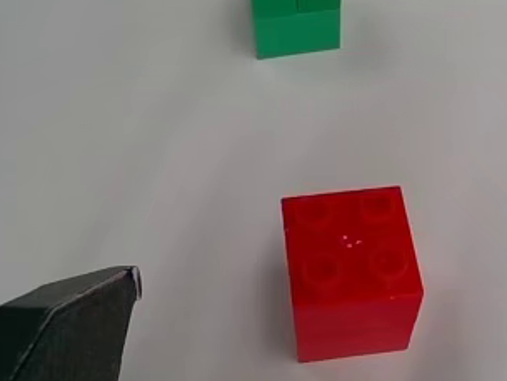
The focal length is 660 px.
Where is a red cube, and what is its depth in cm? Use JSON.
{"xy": [349, 248], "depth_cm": 15.6}
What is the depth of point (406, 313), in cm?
15.9
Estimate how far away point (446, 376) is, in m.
0.179
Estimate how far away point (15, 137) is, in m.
0.223
